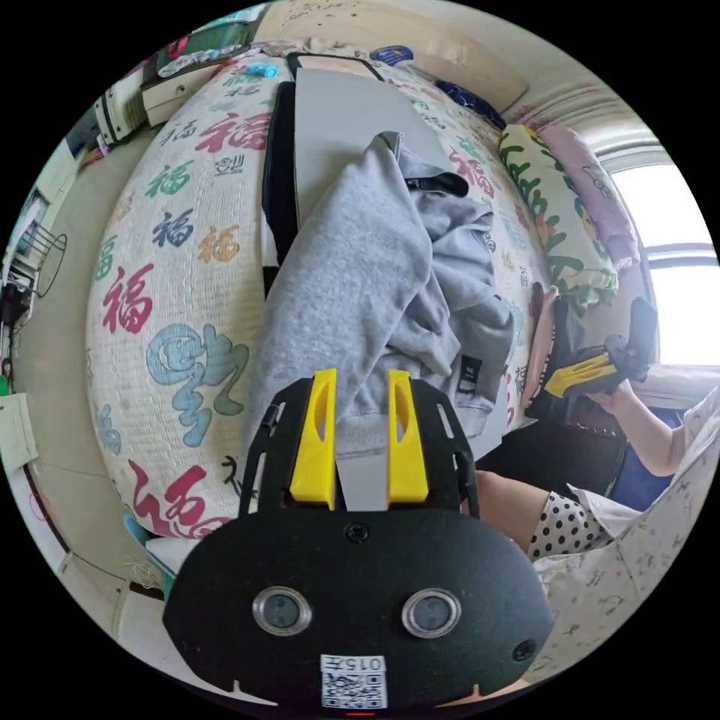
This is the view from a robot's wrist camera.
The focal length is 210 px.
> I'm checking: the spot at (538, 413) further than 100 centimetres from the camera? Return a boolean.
false
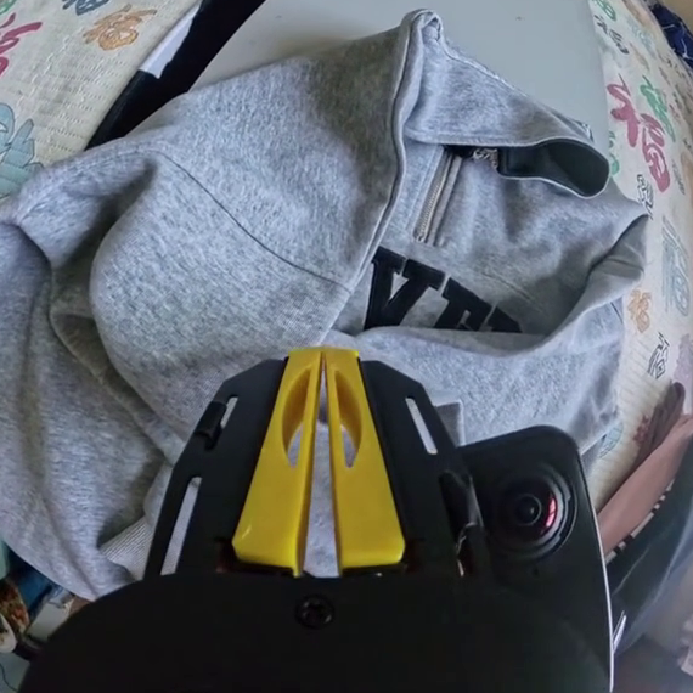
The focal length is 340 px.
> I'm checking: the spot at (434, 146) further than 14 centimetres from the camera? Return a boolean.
true
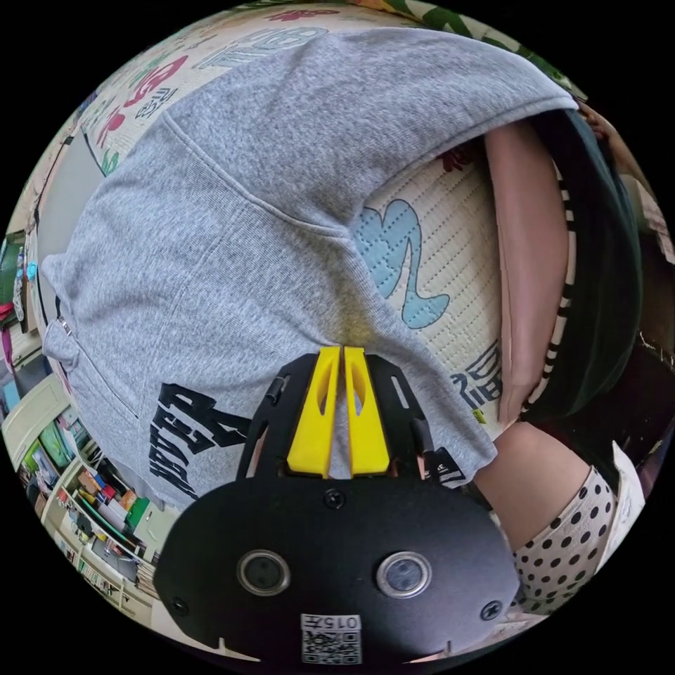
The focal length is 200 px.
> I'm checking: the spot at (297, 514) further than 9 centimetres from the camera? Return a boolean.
false
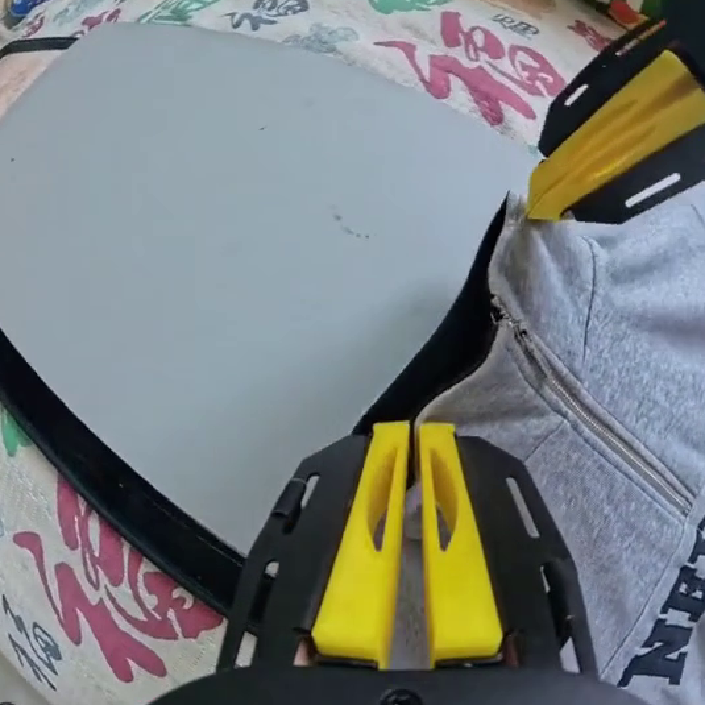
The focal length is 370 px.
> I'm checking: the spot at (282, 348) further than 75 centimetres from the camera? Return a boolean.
false
